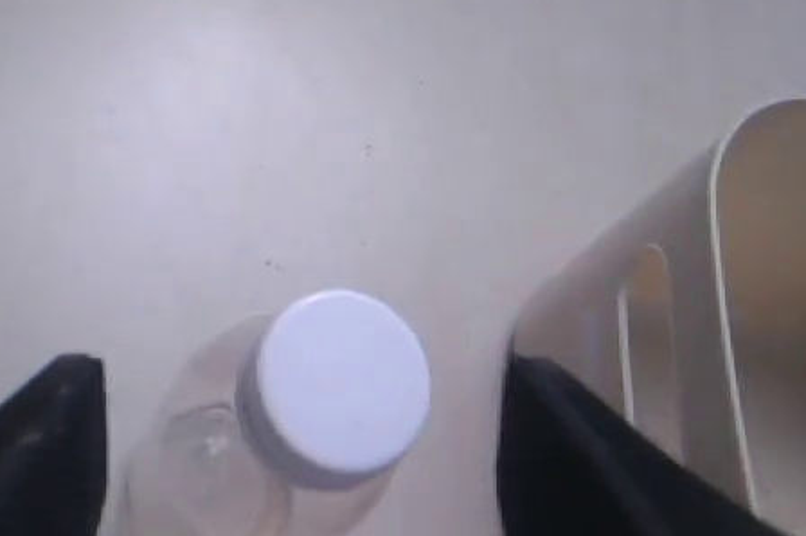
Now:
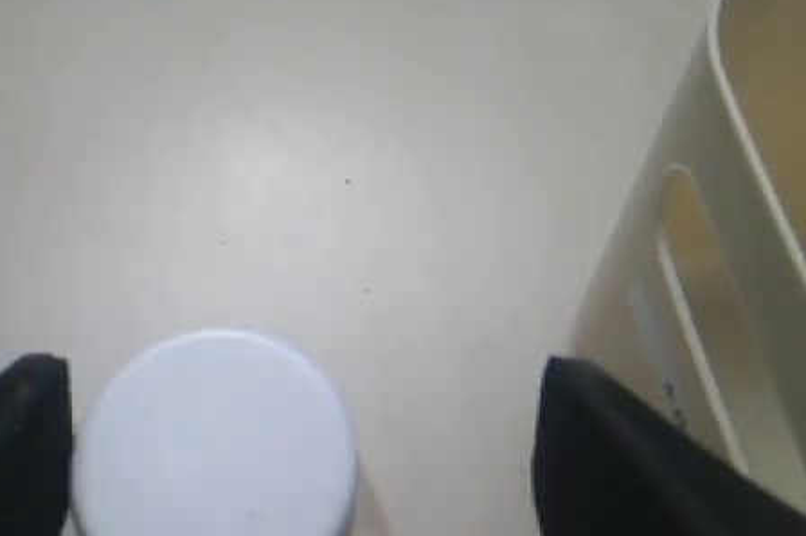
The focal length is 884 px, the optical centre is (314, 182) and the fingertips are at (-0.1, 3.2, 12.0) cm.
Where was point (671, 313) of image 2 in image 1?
[615, 339]
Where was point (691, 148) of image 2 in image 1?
[670, 236]
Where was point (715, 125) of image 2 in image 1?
[695, 228]
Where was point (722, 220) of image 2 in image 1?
[679, 299]
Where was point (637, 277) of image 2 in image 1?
[593, 306]
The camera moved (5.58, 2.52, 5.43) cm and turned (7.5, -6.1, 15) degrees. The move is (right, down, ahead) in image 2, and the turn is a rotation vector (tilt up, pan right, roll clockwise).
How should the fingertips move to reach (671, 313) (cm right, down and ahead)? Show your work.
In image 1: (615, 339)
Lens distortion: small
Without the rotation = (615, 339) rotated by (-7.5, 6.1, -15) degrees = (783, 367)
Disparity in x = 783 - 671 = 112 px
Pixels from centre = 783 - 314 = 469 px
Depth = (focal length * move right - pixels from centre * move ahead) / disparity = (884 * 5.58 - 469 * 5.43) / 112 = (4932.72 - 2546.67) / 112 = 2386.05 / 112 = 21.3 cm
Right of the camera = (x - centre x) * depth / focal length = (671 - 314) * 21.3 / 884 = 8.6 cm
Down from the camera = (y - centre y) * depth / focal length = (313 - 182) * 21.3 / 884 = 3.2 cm
Offset = (right, down, depth) - fingertips = (8.6, 3.2, 21.3) - (-0.1, 3.2, 12.0) = (8.7, 0.0, 9.3) cm
Is that point where the fingertips would close? no
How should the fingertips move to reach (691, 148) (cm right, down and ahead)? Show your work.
In image 1: (670, 236)
Lens distortion: small
Without the rotation = (670, 236) rotated by (-7.5, 6.1, -15) degrees = (806, 245)
Disparity in x = 806 - 691 = 115 px
Pixels from centre = 806 - 314 = 492 px
Depth = (focal length * move right - pixels from centre * move ahead) / disparity = (884 * 5.58 - 492 * 5.43) / 115 = (4932.72 - 2671.56) / 115 = 2261.16 / 115 = 19.7 cm
Right of the camera = (x - centre x) * depth / focal length = (691 - 314) * 19.7 / 884 = 8.4 cm
Down from the camera = (y - centre y) * depth / focal length = (148 - 182) * 19.7 / 884 = -0.8 cm
Offset = (right, down, depth) - fingertips = (8.4, -0.8, 19.7) - (-0.1, 3.2, 12.0) = (8.5, -4.0, 7.7) cm
Is that point where the fingertips would close? no
